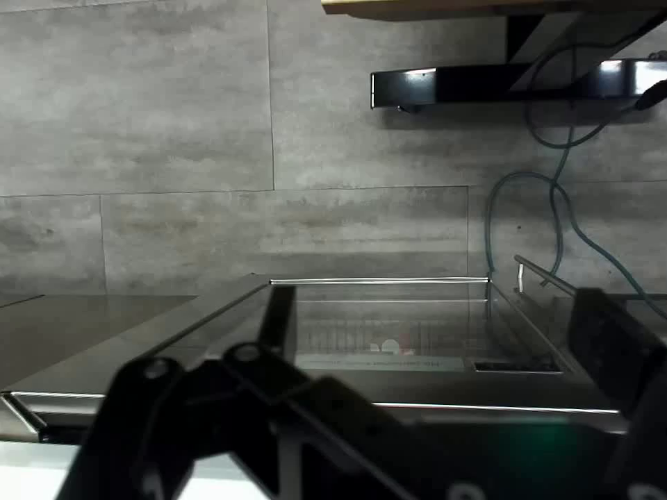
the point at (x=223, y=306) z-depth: 82.3 cm
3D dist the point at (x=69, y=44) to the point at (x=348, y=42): 70.6 cm
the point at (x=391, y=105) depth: 107.4 cm
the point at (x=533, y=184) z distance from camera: 114.7 cm
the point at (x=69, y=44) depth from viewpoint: 128.3 cm
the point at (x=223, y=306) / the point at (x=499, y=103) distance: 75.4 cm
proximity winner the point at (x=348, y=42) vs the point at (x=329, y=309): the point at (x=329, y=309)
